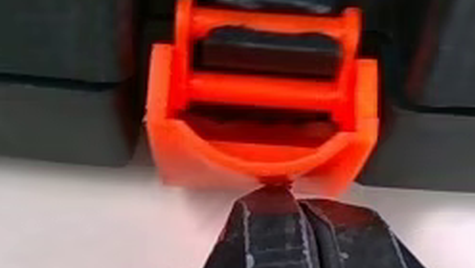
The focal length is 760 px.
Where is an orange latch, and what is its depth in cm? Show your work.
Location: (226, 129)
Edges: (149, 88), (375, 104)
Apparent size = √((375 - 149)² + (104 - 88)²) = 227 px
True size ≈ 2.6 cm
Distance = focal length × true size / apparent size = 760 × 2.6 / 227 = 8.7 cm
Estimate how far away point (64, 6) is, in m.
0.083
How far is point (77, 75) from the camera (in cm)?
9.4
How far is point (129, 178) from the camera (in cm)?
11.8
